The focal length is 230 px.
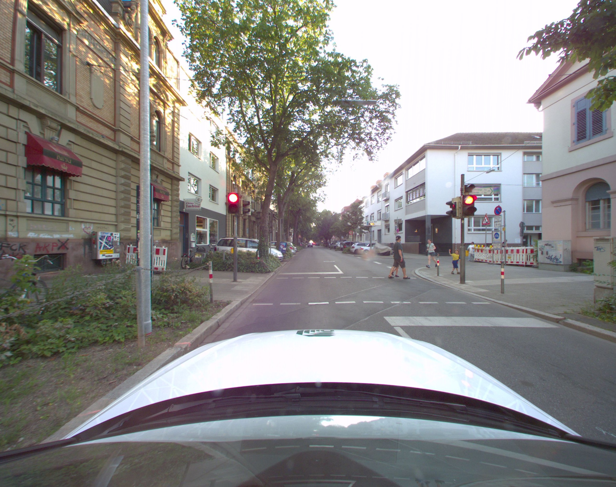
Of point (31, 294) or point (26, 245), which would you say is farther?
point (26, 245)

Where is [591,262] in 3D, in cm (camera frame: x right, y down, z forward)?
(633, 46, 522)

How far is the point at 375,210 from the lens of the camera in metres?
41.3

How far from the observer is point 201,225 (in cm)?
2051

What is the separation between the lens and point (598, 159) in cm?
936

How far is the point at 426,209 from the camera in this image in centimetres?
2304

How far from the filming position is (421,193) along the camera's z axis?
28.1m

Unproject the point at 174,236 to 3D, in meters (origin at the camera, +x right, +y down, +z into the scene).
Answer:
(-8.19, -0.32, 13.70)

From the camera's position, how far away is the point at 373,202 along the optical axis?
143 feet

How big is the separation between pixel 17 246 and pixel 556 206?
20.4m

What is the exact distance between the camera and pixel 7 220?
6.26 m

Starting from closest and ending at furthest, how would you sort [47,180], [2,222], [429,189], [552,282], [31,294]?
[31,294], [2,222], [47,180], [552,282], [429,189]

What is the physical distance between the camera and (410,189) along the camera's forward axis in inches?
1055

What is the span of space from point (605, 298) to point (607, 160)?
863 centimetres

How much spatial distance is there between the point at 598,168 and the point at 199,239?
76.4ft

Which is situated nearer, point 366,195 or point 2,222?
point 2,222

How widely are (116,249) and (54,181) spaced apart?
311cm

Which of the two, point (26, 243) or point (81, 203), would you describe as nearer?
point (26, 243)

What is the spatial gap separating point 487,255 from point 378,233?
24013mm

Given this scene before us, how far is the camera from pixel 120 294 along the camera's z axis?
14.0ft

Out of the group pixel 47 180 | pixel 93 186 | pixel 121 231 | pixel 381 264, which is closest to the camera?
pixel 47 180

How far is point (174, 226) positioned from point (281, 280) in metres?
8.58

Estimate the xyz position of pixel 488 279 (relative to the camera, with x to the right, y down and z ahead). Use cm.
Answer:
(674, 141, 880)
